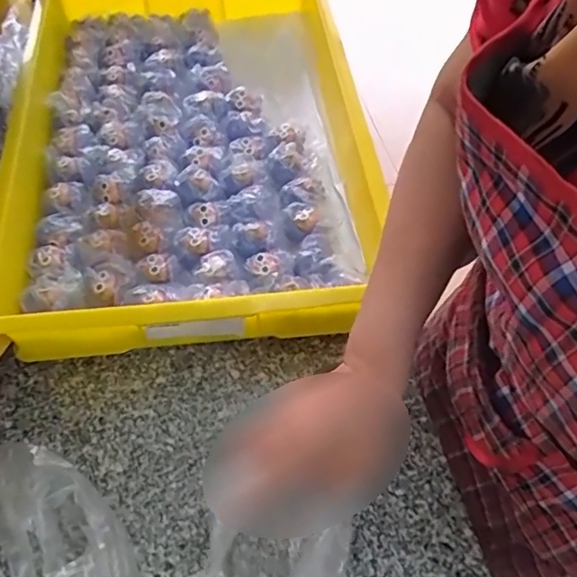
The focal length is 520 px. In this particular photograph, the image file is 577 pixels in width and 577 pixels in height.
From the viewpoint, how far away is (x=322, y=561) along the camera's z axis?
0.39 meters

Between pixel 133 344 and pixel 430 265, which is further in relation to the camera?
pixel 133 344

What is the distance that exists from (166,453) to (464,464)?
1.027 feet

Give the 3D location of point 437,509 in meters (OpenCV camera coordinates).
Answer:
(0.134, 0.200, 0.479)

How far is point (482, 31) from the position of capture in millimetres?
315

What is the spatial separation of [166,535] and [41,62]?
62.5 centimetres

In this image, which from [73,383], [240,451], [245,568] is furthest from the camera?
[73,383]

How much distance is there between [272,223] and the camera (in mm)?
616

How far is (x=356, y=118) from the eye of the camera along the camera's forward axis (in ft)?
2.08

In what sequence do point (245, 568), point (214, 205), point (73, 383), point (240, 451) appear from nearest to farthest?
point (240, 451) < point (245, 568) < point (73, 383) < point (214, 205)

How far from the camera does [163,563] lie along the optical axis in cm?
44.1

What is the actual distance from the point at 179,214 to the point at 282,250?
0.417 feet

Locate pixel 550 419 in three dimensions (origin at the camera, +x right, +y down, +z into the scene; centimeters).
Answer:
(11.9, 6.0, 24.6)

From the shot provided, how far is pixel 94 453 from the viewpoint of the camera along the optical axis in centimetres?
48.7

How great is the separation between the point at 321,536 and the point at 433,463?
156 millimetres

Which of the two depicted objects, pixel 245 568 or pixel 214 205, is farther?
pixel 214 205

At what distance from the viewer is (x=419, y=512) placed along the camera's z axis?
0.48m

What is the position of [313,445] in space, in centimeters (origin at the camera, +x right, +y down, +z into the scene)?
(1.8, 11.8, 39.4)

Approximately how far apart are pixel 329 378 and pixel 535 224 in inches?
9.59

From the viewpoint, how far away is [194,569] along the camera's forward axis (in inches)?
17.36

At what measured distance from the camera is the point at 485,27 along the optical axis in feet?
1.00

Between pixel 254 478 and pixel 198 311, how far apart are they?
159 mm
